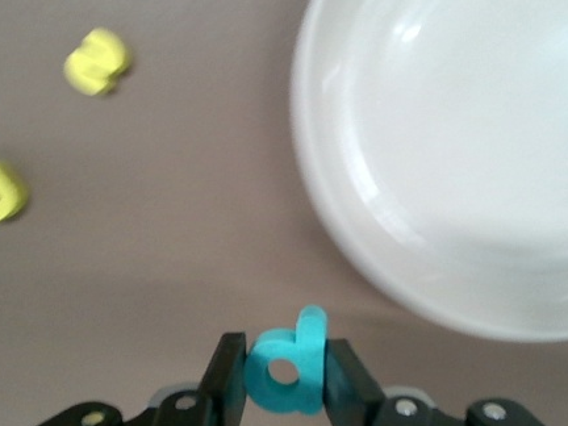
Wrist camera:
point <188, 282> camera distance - 25 cm.
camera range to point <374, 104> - 21 cm.
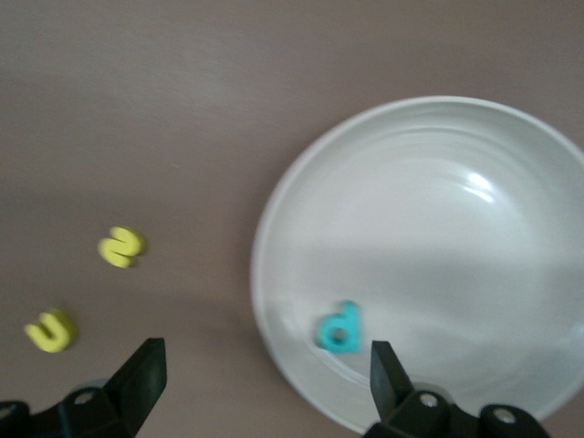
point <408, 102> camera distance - 18 cm.
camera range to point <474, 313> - 21 cm.
